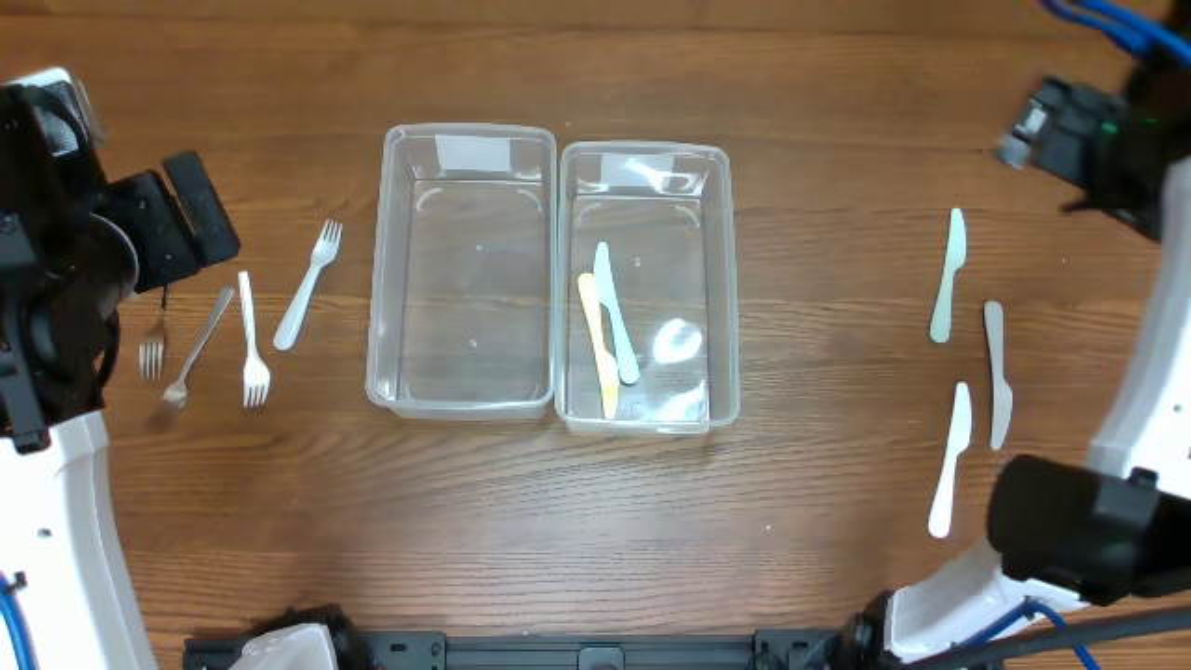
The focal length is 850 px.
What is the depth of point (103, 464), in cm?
38.2
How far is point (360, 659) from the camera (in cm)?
71.6
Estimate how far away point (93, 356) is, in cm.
37.3
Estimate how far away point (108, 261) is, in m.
0.443
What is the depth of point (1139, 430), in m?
0.440
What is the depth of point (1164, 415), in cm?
43.2
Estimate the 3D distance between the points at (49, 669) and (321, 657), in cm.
32.5
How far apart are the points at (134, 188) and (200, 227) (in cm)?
4.5
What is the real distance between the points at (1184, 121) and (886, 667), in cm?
45.6
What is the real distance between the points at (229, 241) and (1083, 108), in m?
0.595
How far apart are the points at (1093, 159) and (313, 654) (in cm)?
66.9
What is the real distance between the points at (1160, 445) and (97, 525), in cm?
50.8
